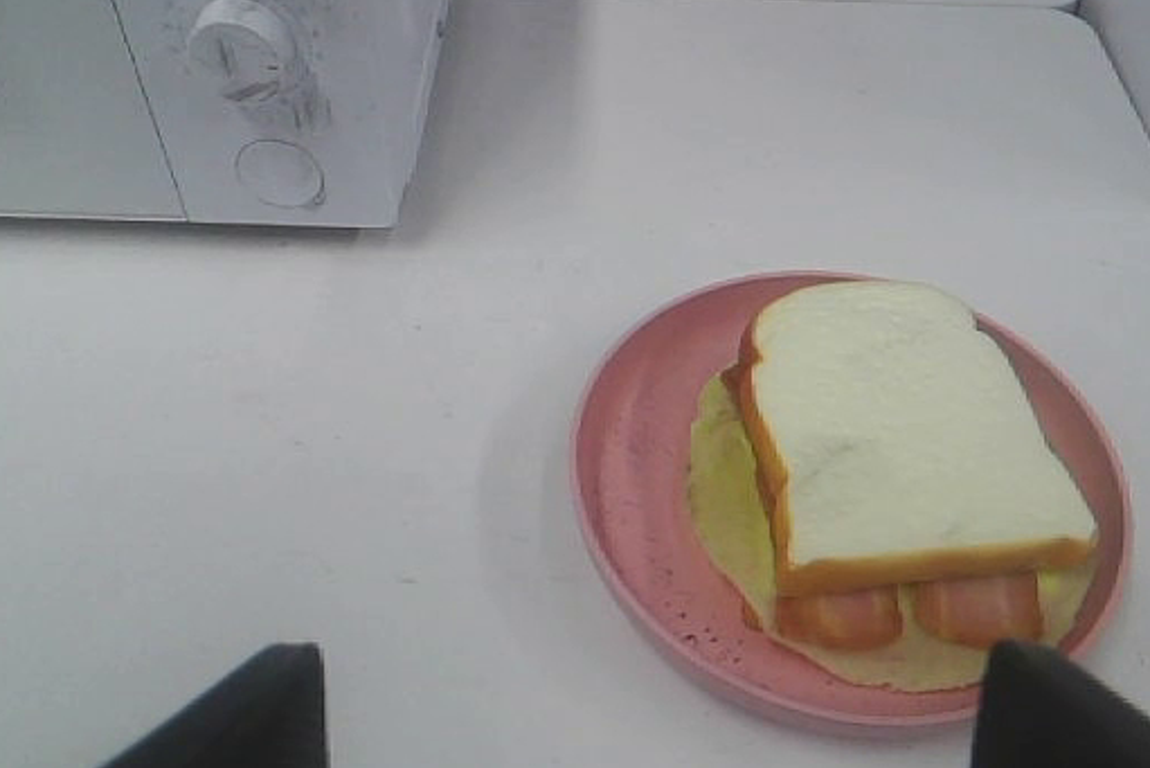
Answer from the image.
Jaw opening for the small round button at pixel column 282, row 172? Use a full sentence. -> The small round button at pixel column 282, row 172 measures 4 cm across.
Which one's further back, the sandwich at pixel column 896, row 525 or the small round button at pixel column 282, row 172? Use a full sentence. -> Of the sandwich at pixel column 896, row 525 and the small round button at pixel column 282, row 172, the more remote from the camera is the small round button.
